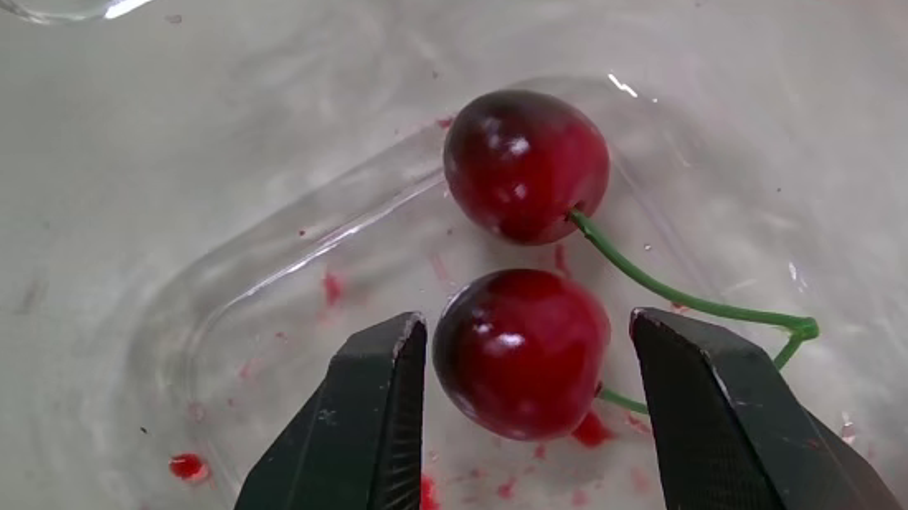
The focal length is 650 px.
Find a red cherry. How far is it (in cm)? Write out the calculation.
Pixel: (525, 159)
Endpoints: (452, 128), (599, 202)
Apparent size = √((599 - 452)² + (202 - 128)²) = 165 px
Real size ≈ 3.0 cm
Distance = focal length × real size / apparent size = 650 × 3.0 / 165 = 11.8 cm
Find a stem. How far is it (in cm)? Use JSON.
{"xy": [804, 329], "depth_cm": 12.8}
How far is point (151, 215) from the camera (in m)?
0.129
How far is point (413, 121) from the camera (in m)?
0.133
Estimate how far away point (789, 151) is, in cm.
13.4
